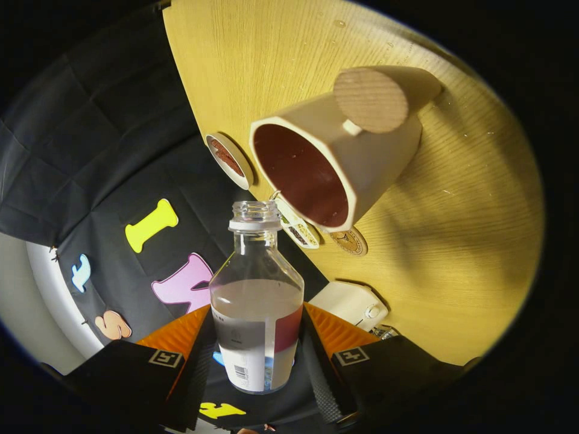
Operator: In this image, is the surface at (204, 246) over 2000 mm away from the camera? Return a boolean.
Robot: false
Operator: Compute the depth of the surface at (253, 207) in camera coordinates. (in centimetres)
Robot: 10.8 cm
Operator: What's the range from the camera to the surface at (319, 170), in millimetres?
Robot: 160 mm
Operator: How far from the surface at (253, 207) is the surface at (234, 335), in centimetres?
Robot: 8.9 cm
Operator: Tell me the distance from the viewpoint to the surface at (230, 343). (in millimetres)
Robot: 97 mm
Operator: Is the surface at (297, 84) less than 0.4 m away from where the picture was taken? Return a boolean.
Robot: true
